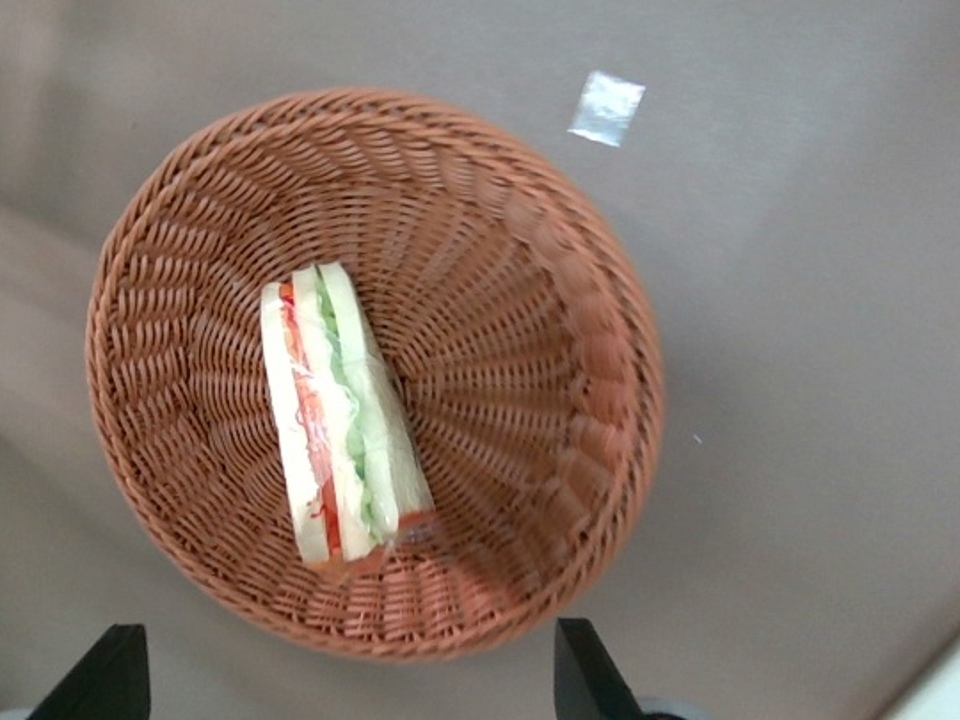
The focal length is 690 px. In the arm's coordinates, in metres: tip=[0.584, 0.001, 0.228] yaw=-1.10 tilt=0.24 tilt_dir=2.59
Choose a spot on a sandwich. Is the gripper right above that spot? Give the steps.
Sandwich: pixel (338, 425)
Spot straight below the gripper: (457, 359)
Offset right in the picture ≈ -0.042 m
Offset up in the picture ≈ -0.009 m
Picture right, in the arm's axes = (cos(yaw), sin(yaw)) = (cos(-1.10), sin(-1.10)) = (0.454, -0.891)
Picture up, in the arm's axes = (-sin(yaw), cos(yaw)) = (0.891, 0.454)
Move = offset right · picture right + offset up · picture up = -0.042 · (0.454, -0.891) + (-0.009) · (0.891, 0.454) = (-0.027, 0.033) m
New position = tip + move = (0.584, 0.001) + (-0.027, 0.033) = (0.557, 0.034) m
Distance to move = √((-0.027)² + 0.033²) = 0.043 m
Lined up (within 0.02 m)? 0.043 ≥ 0.02, so no
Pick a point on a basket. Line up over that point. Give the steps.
Basket: pixel (571, 404)
Spot straight below the gripper: (457, 359)
Offset right in the picture ≈ 0.061 m
Offset up in the picture ≈ -0.022 m
Picture right, in the arm's axes = (cos(yaw), sin(yaw)) = (cos(-1.10), sin(-1.10)) = (0.454, -0.891)
Picture up, in the arm's axes = (-sin(yaw), cos(yaw)) = (0.891, 0.454)
Move = offset right · picture right + offset up · picture up = 0.061 · (0.454, -0.891) + (-0.022) · (0.891, 0.454) = (0.008, -0.064) m
New position = tip + move = (0.584, 0.001) + (0.008, -0.064) = (0.592, -0.063) m
Distance to move = √(0.008² + (-0.064)²) = 0.064 m
Lined up already (within 0.02 m)? 0.064 ≥ 0.02, so no
